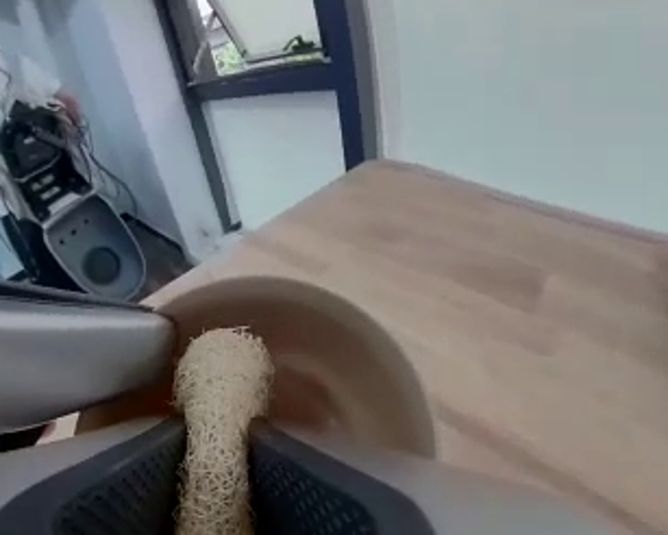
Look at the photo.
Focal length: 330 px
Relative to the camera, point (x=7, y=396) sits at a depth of 2.0in.
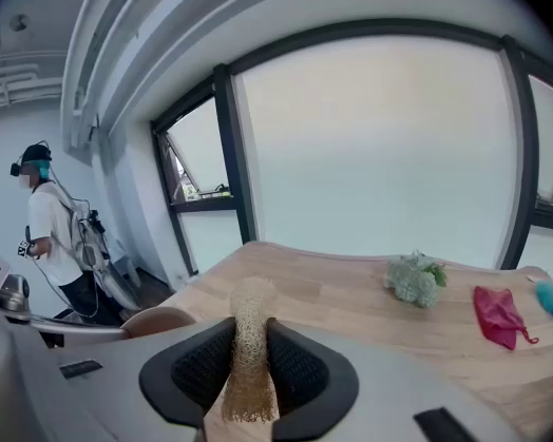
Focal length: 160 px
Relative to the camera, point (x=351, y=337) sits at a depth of 9.5in.
